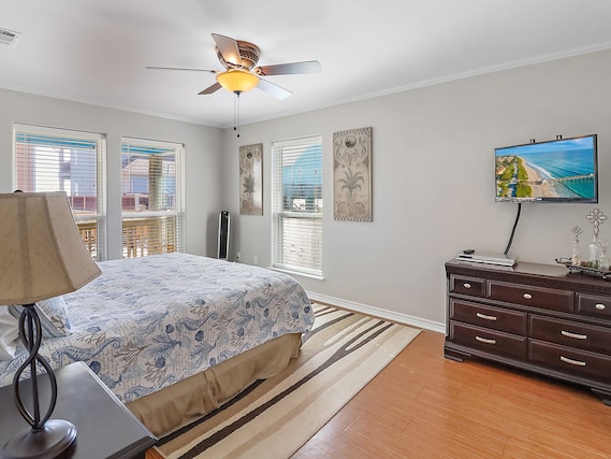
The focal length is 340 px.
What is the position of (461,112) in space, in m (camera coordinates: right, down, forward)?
(1.50, -1.14, 3.33)

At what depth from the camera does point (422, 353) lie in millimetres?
3058

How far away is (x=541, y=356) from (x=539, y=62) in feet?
7.84

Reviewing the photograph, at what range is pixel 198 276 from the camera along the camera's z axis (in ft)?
9.11

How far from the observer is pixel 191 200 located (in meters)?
5.14

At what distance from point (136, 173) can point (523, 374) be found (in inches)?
191

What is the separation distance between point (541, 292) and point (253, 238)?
3.73m

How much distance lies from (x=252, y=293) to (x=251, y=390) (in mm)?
683

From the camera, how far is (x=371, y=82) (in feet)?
11.5

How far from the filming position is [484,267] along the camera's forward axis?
281 cm

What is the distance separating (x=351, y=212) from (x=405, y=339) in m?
1.55

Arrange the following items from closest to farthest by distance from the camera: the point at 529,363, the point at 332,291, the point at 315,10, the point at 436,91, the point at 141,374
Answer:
the point at 141,374 < the point at 315,10 < the point at 529,363 < the point at 436,91 < the point at 332,291

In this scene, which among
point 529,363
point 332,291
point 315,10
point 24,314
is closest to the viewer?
point 24,314

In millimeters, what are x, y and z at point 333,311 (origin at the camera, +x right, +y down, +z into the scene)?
(333, 994, 4113)

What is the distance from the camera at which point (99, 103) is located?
402 centimetres

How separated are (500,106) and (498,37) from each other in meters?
0.72

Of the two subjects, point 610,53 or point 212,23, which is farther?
point 610,53

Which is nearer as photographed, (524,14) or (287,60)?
(524,14)

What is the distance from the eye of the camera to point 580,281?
2.40m

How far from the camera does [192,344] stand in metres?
2.03

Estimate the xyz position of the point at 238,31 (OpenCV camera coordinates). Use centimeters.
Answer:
(-48, -142, 240)

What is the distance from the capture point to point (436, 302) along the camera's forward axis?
3550 mm

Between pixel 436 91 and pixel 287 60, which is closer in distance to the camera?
pixel 287 60
